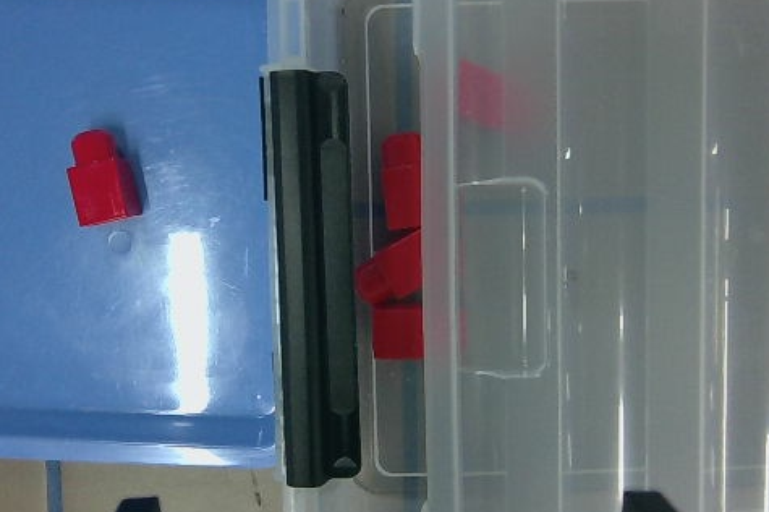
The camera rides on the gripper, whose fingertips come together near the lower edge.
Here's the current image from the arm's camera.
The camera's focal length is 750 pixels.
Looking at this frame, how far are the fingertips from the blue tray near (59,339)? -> 387 mm
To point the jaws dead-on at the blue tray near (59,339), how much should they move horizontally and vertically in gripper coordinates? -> left by 193 mm, down by 46 mm
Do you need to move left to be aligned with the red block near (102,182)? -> yes
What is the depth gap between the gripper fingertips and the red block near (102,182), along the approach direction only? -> 316 mm
